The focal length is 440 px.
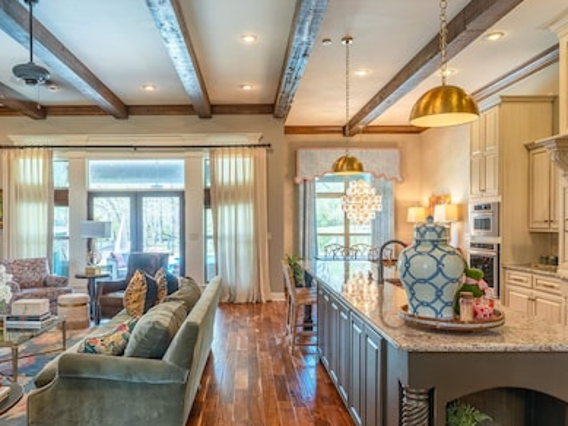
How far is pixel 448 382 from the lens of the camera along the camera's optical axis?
195cm

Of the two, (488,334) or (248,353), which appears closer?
(488,334)

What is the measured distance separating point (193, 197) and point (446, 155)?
14.3 ft

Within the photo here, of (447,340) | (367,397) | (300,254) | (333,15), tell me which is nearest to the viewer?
(447,340)

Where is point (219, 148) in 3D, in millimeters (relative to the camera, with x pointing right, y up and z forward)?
(-1100, 1077, 7365)

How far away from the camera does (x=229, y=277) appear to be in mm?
7377

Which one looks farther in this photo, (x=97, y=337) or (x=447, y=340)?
(x=97, y=337)

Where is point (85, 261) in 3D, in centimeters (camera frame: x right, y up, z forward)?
(-332, -82, 705)

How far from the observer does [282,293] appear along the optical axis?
7.62m

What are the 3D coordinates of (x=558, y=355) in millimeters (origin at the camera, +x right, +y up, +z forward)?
(1161, -613, 1995)

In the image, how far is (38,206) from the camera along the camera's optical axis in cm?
697

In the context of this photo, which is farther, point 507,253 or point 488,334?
point 507,253

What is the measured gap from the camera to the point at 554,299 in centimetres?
448

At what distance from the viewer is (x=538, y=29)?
4696 mm

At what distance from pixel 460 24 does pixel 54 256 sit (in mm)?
6696

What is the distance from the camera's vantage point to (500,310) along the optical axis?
2508 mm

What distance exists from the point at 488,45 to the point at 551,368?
164 inches

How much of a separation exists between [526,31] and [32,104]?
672 centimetres

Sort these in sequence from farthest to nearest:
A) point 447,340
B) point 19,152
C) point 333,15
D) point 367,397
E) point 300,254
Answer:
point 300,254
point 19,152
point 333,15
point 367,397
point 447,340

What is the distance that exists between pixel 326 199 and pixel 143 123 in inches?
150

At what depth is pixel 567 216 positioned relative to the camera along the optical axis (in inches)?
178

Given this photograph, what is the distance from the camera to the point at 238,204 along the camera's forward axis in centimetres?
739

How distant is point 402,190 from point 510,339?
23.6ft
